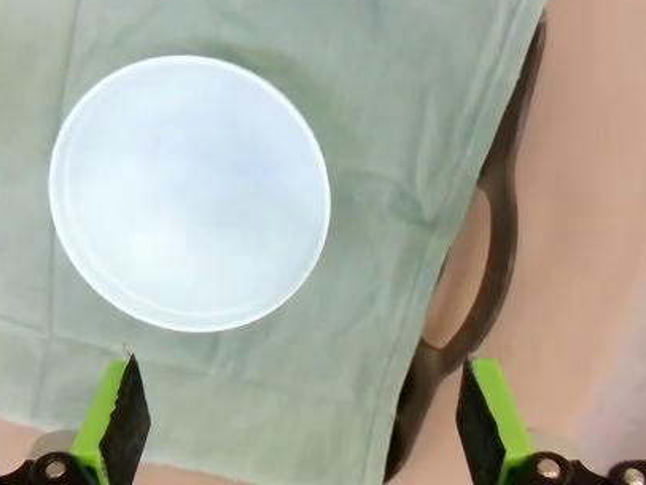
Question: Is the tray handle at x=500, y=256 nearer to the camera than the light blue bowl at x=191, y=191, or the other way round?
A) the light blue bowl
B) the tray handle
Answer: A

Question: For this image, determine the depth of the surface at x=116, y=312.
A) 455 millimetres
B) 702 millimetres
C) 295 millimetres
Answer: C

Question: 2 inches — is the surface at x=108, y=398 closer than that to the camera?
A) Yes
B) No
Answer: B

